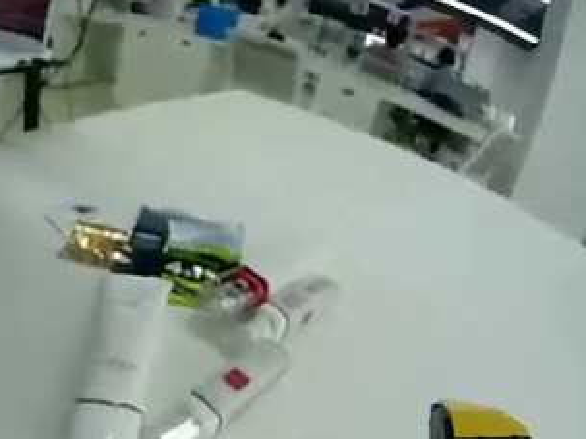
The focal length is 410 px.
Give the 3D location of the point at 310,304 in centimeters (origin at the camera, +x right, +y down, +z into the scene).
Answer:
(1.7, 7.4, 35.6)

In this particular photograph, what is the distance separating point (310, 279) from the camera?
0.39 metres

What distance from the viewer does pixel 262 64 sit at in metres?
2.10

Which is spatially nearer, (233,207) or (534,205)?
(233,207)

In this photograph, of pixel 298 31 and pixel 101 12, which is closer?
pixel 101 12

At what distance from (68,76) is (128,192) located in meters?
3.51

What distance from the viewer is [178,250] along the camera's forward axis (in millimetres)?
405

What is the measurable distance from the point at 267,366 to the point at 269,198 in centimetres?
34.1

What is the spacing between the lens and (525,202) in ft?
8.55

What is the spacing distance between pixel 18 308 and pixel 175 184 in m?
0.30

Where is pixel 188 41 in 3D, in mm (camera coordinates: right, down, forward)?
(-668, -1240, 2579)

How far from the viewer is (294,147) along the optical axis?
2.805ft

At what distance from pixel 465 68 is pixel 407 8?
0.95 meters

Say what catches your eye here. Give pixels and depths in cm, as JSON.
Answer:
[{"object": "sachets", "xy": [151, 242], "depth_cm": 40.1}]

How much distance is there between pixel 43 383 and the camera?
22.1cm

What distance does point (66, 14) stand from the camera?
2.86 m

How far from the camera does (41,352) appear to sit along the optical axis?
0.24 m

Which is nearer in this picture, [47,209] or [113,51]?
[47,209]
